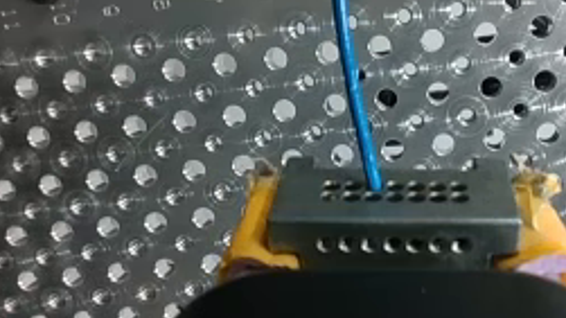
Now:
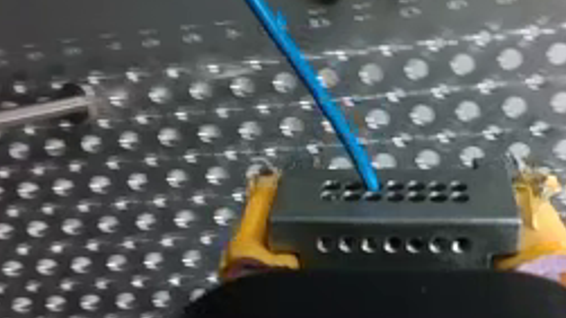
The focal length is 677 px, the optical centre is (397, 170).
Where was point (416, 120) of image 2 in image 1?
[83, 136]
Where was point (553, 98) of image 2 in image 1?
[233, 109]
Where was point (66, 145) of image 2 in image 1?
out of view
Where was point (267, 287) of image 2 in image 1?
on the gripper
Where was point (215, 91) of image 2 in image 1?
out of view
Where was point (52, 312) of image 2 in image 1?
out of view
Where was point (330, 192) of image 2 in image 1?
on the gripper
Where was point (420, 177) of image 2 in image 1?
on the gripper
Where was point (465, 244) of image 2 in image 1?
moved
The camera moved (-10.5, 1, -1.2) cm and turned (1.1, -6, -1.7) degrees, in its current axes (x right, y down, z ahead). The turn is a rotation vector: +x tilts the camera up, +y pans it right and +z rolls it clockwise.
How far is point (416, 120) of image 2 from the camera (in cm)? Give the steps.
Match in image 1: (83, 136)
Lens distortion: small
Corrected for the turn = (83, 136) rotated by (-1.1, 6, 1.7) degrees = (167, 142)
Disparity in x = 167 - 416 = -249 px
Pixels from centre = 167 - 397 = -230 px
Depth = (focal length × move right - pixels from centre × move ahead) / disparity = (677 × (-10.5) - (-230) × (-1.2)) / (-249) = (-7108.5 - 276) / (-249) = -7384.5 / (-249) = 29.7 cm
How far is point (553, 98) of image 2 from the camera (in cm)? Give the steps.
Match in image 1: (233, 109)
Lens distortion: small
Corrected for the turn = (233, 109) rotated by (-1.1, 6, 1.7) degrees = (308, 119)
Disparity in x = 308 - 553 = -245 px
Pixels from centre = 308 - 397 = -89 px
Depth = (focal length × move right - pixels from centre × move ahead) / disparity = (677 × (-10.5) - (-89) × (-1.2)) / (-245) = (-7108.5 - 106.8) / (-245) = -7215.3 / (-245) = 29.5 cm
